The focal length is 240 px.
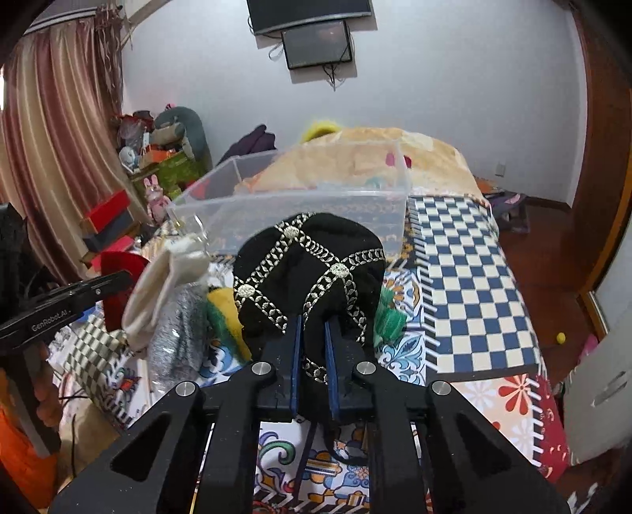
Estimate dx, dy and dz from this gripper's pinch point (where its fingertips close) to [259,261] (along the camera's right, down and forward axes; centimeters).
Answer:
(-2.9, -3.7, 0.8)

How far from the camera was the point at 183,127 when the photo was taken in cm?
142.3

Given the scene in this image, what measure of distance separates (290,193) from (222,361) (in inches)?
5.86

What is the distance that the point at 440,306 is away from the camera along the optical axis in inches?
6.87

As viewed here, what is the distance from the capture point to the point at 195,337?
16.1cm

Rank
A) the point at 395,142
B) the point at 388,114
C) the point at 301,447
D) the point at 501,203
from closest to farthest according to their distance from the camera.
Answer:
the point at 301,447, the point at 395,142, the point at 501,203, the point at 388,114

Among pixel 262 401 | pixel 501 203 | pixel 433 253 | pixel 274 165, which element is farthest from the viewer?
pixel 501 203

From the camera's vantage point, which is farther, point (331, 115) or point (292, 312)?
point (331, 115)

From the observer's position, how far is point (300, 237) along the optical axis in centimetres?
13.9

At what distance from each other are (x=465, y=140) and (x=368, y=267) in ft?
5.631

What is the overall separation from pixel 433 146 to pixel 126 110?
2.402 m

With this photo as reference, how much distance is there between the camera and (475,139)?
3.967 ft

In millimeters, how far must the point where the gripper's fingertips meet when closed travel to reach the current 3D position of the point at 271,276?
36

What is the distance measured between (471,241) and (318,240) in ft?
0.614

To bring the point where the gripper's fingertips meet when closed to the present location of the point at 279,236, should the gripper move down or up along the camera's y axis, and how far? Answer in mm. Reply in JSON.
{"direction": "up", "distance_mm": 52}

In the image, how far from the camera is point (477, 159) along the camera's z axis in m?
1.294

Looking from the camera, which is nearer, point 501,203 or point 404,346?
point 404,346

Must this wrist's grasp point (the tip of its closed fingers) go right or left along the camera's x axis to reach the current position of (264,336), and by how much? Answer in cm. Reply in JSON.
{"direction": "left", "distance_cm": 2.5}

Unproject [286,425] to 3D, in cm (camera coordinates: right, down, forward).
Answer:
(-1.4, 10.2, 12.8)

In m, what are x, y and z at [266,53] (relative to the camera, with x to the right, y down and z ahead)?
(-0.273, -1.355, 1.141)

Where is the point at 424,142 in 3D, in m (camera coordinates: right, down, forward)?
(0.408, -0.421, 0.715)

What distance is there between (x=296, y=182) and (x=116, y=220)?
1099 mm

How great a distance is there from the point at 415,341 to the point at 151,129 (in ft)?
7.213

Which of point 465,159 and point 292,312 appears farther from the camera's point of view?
point 465,159

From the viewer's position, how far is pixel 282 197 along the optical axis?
0.204 metres

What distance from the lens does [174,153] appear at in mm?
1445

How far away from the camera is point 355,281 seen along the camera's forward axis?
12.3 cm
